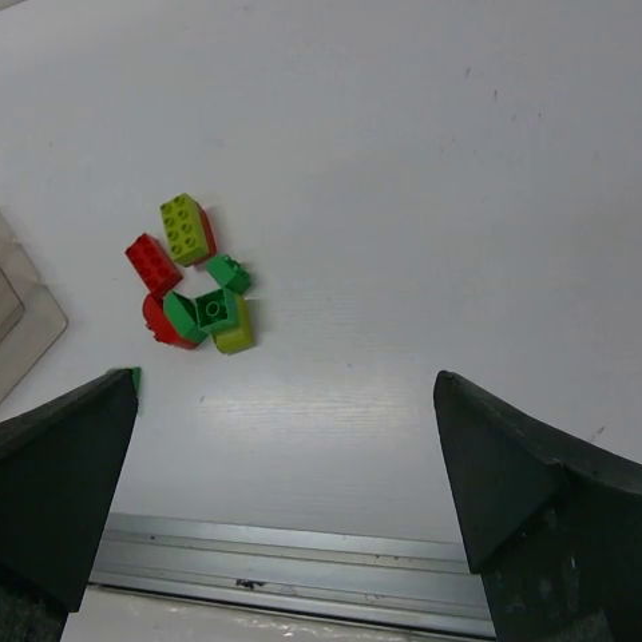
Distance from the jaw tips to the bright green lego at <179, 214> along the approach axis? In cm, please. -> 31.8 cm
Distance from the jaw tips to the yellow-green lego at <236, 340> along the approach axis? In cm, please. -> 20.5 cm
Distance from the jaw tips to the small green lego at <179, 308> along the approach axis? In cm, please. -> 23.8 cm
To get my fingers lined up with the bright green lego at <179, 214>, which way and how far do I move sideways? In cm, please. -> 11.5 cm to the left
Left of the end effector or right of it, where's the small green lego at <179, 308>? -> Left
